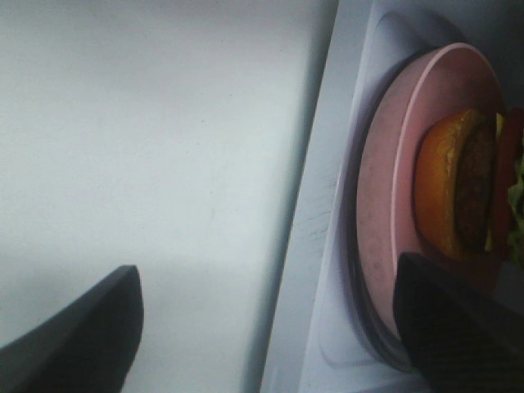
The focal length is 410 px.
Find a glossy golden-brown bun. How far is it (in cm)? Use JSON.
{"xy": [443, 143], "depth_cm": 27.4}
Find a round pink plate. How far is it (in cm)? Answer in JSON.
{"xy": [452, 79], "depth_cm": 30.8}
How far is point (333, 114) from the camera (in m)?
0.245
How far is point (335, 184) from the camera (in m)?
0.227
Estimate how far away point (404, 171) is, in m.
0.277
